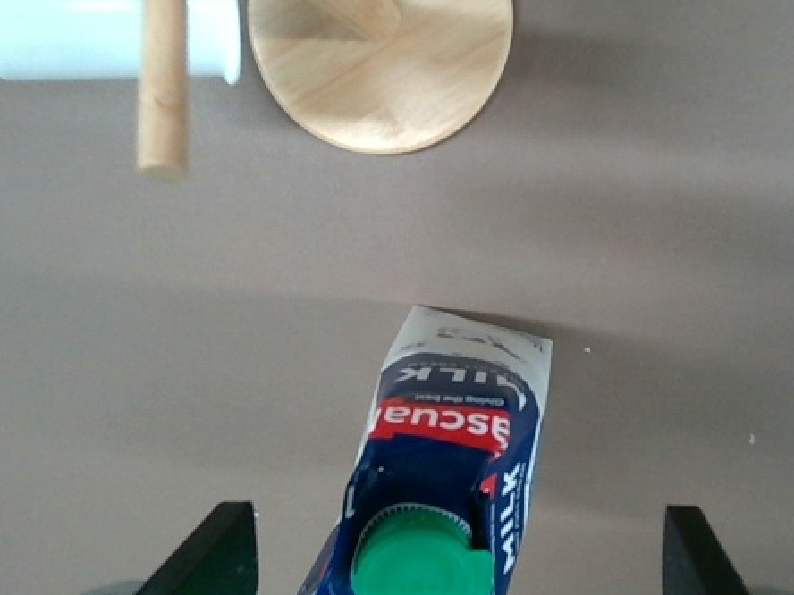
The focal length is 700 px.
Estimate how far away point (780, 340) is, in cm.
35.4
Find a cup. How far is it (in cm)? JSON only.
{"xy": [45, 18], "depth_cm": 17.9}
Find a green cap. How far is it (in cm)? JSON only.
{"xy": [419, 581], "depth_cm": 16.9}
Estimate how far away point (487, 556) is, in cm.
17.3
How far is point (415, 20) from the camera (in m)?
0.323
